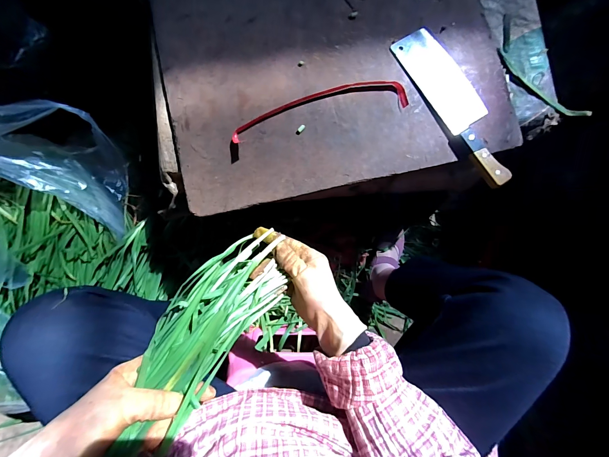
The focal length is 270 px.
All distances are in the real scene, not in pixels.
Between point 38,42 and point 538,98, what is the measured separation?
986mm

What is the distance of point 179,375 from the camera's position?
0.288m

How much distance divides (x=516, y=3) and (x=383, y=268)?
538 mm

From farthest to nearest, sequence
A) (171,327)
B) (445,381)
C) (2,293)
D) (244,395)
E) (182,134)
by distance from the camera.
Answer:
(2,293) → (182,134) → (244,395) → (445,381) → (171,327)

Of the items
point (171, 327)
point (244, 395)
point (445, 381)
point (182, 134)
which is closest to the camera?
point (171, 327)

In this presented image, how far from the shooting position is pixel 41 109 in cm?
46.8

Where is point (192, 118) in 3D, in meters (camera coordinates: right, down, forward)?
(-0.173, -0.170, 0.421)

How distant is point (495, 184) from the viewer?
15.81 inches

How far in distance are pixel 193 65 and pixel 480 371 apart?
0.573 meters

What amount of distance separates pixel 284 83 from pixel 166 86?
18.5 cm

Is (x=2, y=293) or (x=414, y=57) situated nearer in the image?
(x=414, y=57)

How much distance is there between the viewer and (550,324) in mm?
303

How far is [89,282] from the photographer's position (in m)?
0.578

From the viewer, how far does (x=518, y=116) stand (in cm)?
44.1

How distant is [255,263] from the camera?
333mm

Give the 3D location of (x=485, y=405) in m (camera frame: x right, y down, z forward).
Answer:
(0.208, 0.204, 0.314)

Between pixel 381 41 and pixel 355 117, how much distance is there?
13.5 centimetres

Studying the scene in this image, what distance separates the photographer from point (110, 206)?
59.3 centimetres

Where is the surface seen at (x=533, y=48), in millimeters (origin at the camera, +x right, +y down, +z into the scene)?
(376, -295, 448)

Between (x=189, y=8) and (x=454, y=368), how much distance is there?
2.106ft

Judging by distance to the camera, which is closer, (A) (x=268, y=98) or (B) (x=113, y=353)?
(B) (x=113, y=353)

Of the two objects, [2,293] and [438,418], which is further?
[2,293]

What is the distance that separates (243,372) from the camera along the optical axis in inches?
19.32
